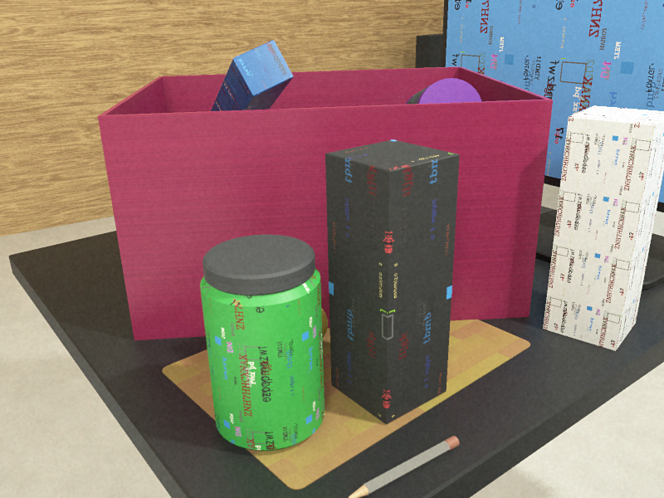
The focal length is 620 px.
Estimate the camera's range to pixel (282, 103). Measure in centimetres. Its depth is about 82.6 centimeters.
Estimate the camera's range to the box at pixel (604, 222). Measure in centimetres. Its depth is about 54.1 centimeters.
Estimate the camera's range to the jar at pixel (264, 340). Measure in centimetres. Its depth is about 41.3 centimeters.
